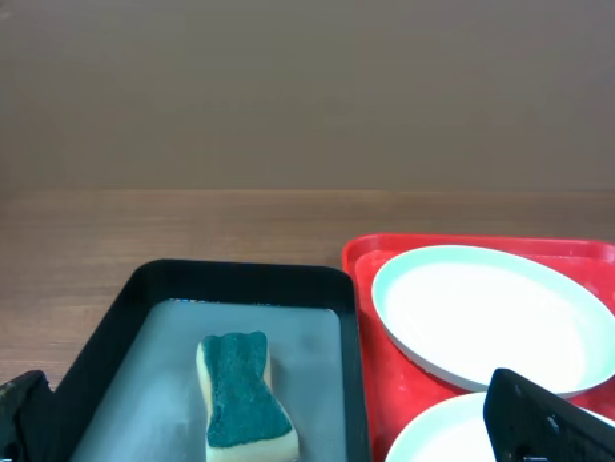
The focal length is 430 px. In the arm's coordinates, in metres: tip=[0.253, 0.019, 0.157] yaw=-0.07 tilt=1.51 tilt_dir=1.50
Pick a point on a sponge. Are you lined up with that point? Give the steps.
Sponge: at (250, 437)
Spot straight below the gripper: below the picture
Error right in the picture ≈ -0.012 m
Error up in the picture ≈ 0.091 m
Picture right, in the arm's axes = (cos(yaw), sin(yaw)) = (cos(-0.07), sin(-0.07)) = (0.998, -0.070)
Picture up, in the arm's axes = (-sin(yaw), cos(yaw)) = (0.070, 0.998)
Move = error right · picture right + error up · picture up = -0.012 · (0.998, -0.070) + 0.091 · (0.070, 0.998) = (-0.006, 0.092) m
Goal = tip + move = (0.253, 0.019) + (-0.006, 0.092) = (0.247, 0.111) m
Length of the move = √((-0.006)² + 0.092²) = 0.092 m
Lined up (within 0.02 m)? 0.092 ≥ 0.02, so no
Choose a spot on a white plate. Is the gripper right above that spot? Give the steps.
White plate: at (481, 312)
Spot straight below the gripper: below the picture
Error right in the picture ≈ 0.180 m
Error up in the picture ≈ 0.230 m
Picture right, in the arm's axes = (cos(yaw), sin(yaw)) = (cos(-0.07), sin(-0.07)) = (0.998, -0.070)
Picture up, in the arm's axes = (-sin(yaw), cos(yaw)) = (0.070, 0.998)
Move = error right · picture right + error up · picture up = 0.180 · (0.998, -0.070) + 0.230 · (0.070, 0.998) = (0.196, 0.217) m
Goal = tip + move = (0.253, 0.019) + (0.196, 0.217) = (0.449, 0.236) m
Length of the move = √(0.196² + 0.217²) = 0.292 m
Lined up (within 0.02 m)? 0.292 ≥ 0.02, so no
